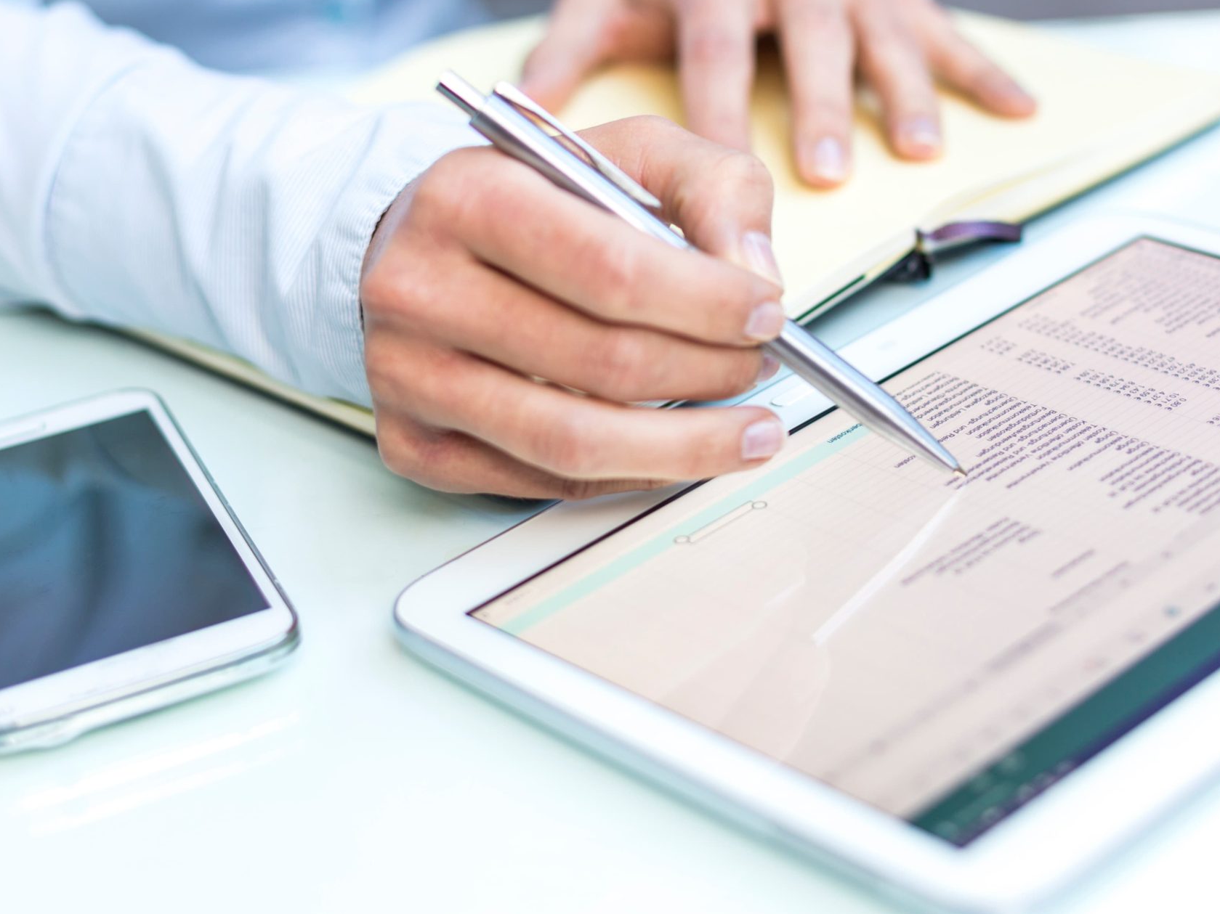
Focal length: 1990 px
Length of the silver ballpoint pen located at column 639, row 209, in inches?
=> Approximately 5.1 in.
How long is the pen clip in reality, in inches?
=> I'd put the pen clip at 1.7 in.
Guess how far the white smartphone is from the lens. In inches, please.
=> Roughly 16.2 in.
